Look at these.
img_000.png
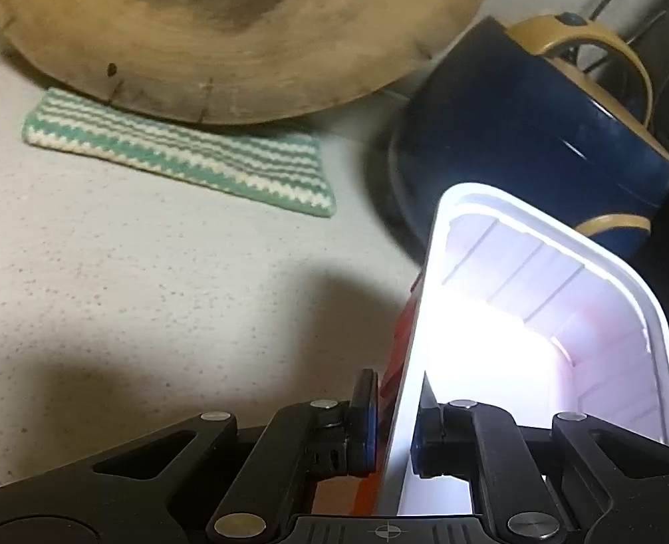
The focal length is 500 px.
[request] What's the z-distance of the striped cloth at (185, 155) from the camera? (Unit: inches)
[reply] 12.4 inches.
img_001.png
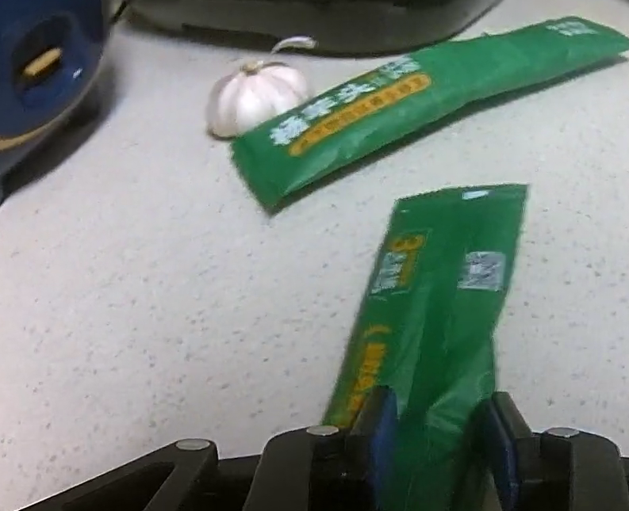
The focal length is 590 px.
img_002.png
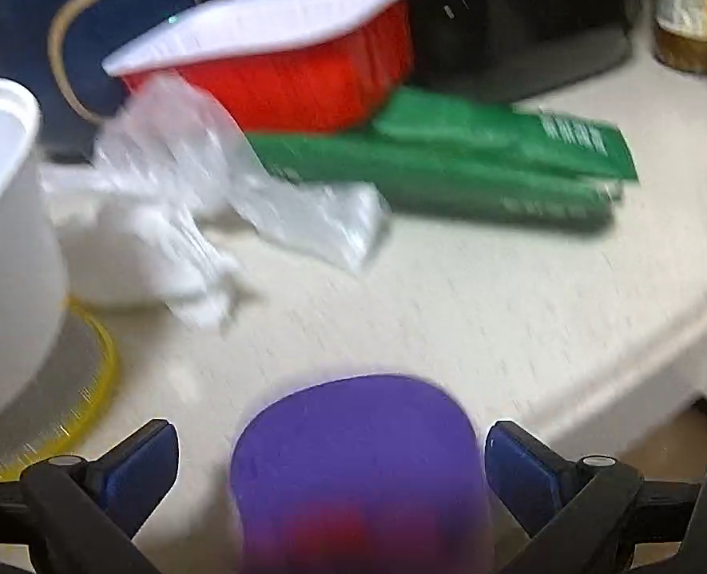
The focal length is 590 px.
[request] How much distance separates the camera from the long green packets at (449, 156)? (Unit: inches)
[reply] 10.5 inches.
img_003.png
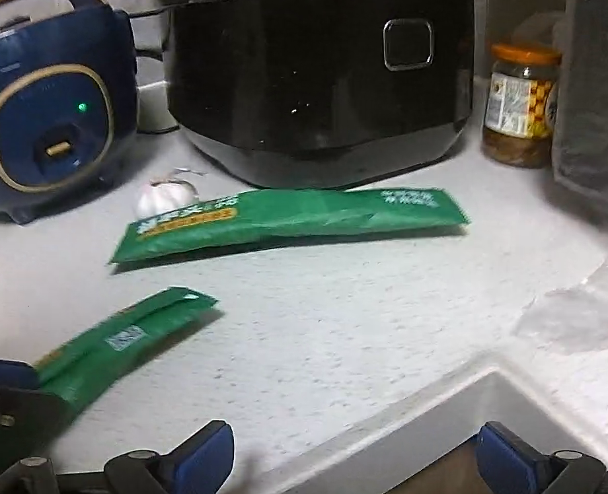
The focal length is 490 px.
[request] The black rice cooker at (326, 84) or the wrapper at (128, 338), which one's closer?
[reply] The wrapper.
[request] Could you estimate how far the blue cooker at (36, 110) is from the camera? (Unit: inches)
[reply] 14.2 inches.
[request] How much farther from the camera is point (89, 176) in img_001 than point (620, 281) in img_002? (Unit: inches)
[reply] 2.8 inches.
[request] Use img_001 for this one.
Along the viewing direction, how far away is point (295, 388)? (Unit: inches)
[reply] 7.6 inches.
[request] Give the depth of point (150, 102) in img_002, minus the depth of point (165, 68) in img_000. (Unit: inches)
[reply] -1.8 inches.
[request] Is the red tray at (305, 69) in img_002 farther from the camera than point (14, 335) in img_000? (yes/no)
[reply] Yes.
